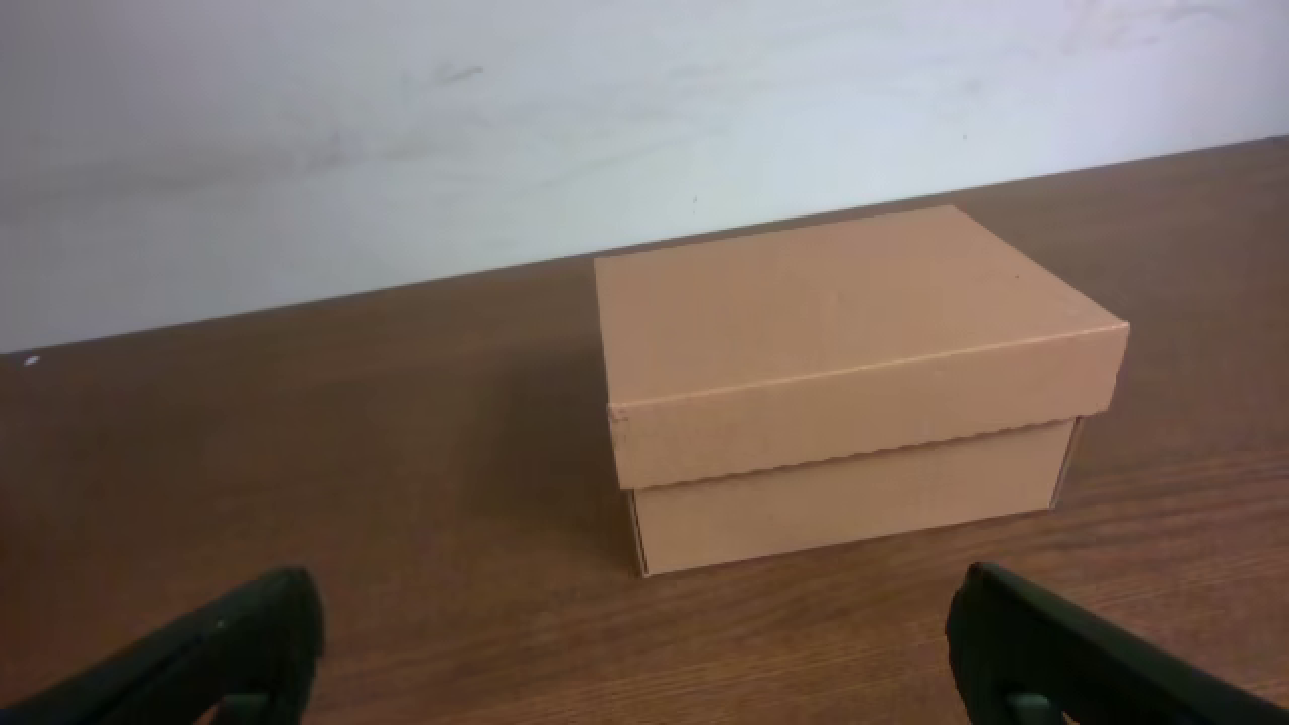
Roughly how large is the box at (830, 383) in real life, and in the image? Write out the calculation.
Real size ≈ 19.5 cm
Endpoints: (608, 418), (1123, 338)
Apparent size = √((1123 − 608)² + (418 − 338)²) = 521 px
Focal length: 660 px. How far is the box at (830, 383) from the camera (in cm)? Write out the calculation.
Distance from the camera = focal length × real size ÷ apparent size = 660 × 19.5 ÷ 521 = 24.7 cm
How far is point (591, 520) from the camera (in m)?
0.332
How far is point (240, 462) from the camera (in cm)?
40.6
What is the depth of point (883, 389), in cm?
24.5
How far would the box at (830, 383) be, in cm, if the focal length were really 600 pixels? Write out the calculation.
Distance from the camera = focal length × real size ÷ apparent size = 600 × 19.5 ÷ 521 = 22.5 cm
